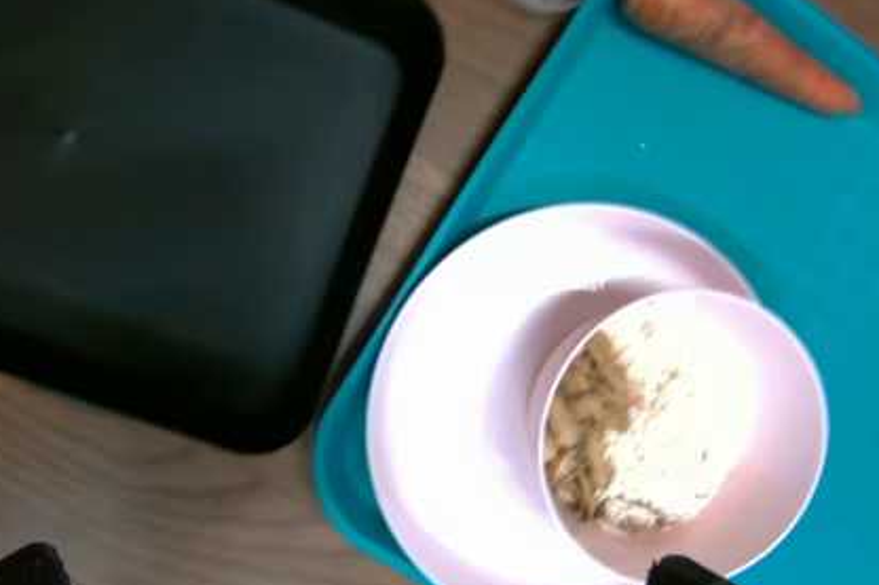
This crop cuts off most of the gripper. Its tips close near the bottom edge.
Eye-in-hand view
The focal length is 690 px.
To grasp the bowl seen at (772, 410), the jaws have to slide right.
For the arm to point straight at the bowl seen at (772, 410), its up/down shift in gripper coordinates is 8.4cm down.
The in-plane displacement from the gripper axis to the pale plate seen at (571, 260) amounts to 9.2cm right and 2.8cm down.
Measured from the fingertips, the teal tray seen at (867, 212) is 34.1cm away.
